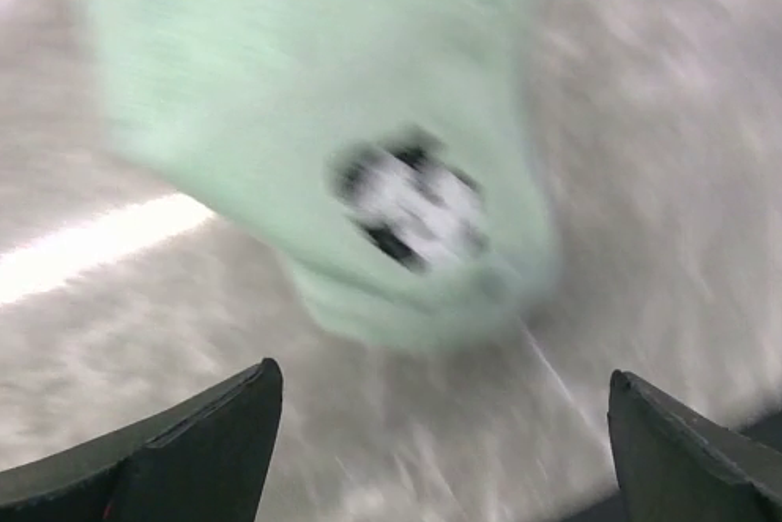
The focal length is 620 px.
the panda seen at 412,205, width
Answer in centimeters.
6.8 centimeters
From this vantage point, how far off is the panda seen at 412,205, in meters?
0.276 meters
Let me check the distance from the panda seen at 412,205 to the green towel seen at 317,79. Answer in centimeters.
6.7 centimeters
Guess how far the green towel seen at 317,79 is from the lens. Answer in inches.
10.4 inches
